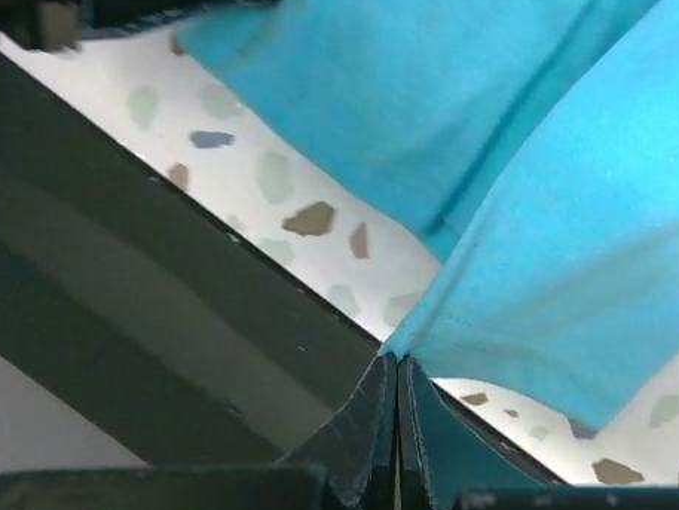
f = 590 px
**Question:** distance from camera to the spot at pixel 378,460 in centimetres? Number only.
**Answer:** 8.1

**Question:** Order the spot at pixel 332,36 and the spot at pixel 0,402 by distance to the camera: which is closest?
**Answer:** spot at pixel 332,36

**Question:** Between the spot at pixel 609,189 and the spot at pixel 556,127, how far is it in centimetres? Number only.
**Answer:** 2.5

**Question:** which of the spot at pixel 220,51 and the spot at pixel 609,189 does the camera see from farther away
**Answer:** spot at pixel 220,51

